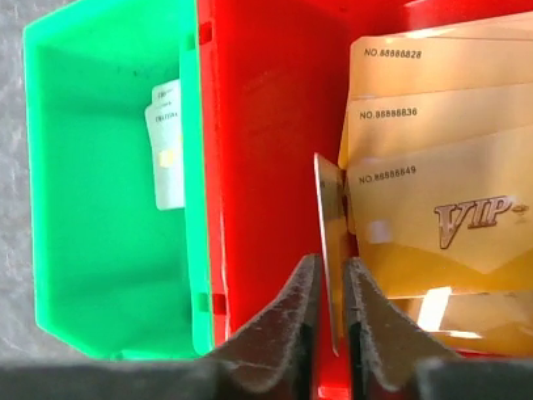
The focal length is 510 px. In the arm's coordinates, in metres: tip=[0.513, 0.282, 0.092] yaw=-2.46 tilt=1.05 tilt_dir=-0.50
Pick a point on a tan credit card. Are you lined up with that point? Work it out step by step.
Tan credit card: pixel (464, 215)
Where the gripper would land if lowered vertically: (406, 259)
Error right in the picture: about 0.022 m
Error up in the picture: about 0.016 m
Picture right, in the arm's axes = (cos(yaw), sin(yaw)) = (cos(-2.46), sin(-2.46)) = (-0.777, -0.630)
Picture up, in the arm's axes = (-sin(yaw), cos(yaw)) = (0.630, -0.777)
Move = error right * picture right + error up * picture up = 0.022 * (-0.777, -0.630) + 0.016 * (0.630, -0.777) = (-0.007, -0.026) m
Goal = tip + move = (0.513, 0.282) + (-0.007, -0.026) = (0.506, 0.256) m
Length of the move = sqrt((-0.007)^2 + (-0.026)^2) = 0.027 m
Lined up (within 0.02 m)? 0.027 >= 0.02, so no
